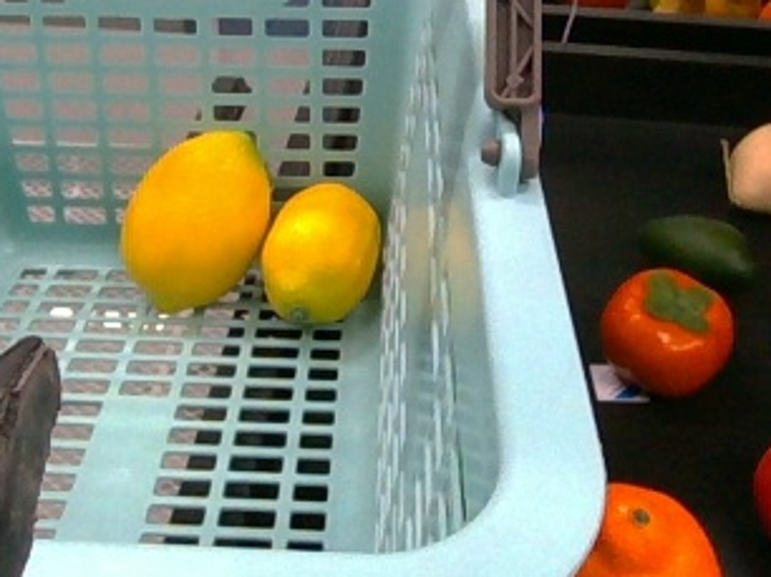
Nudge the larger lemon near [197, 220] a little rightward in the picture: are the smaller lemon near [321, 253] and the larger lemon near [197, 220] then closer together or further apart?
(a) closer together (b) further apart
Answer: (a)
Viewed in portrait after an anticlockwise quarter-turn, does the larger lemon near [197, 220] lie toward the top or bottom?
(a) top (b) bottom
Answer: (b)
